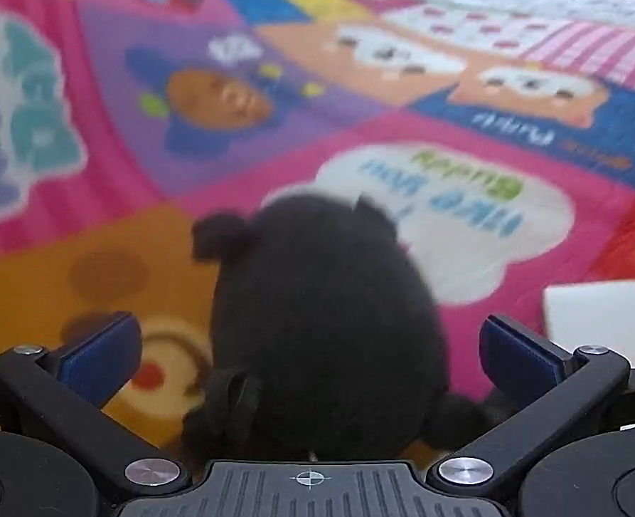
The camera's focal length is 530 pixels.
Estimate how far from the lens the point at (180,402) is. Answer in cm. Format: JSON
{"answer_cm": 17.8}

the depth at the spot at (632,315), in cm? Format: JSON
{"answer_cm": 18.4}

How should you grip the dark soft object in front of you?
Close your jaws gently around its sides, since it looks soft and will squash.

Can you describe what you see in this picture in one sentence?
A dark, rounded plush toy lies between the open jaws of a gripper, on a colorful surface printed with cartoon animals and lettering.

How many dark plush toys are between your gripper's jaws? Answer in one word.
One

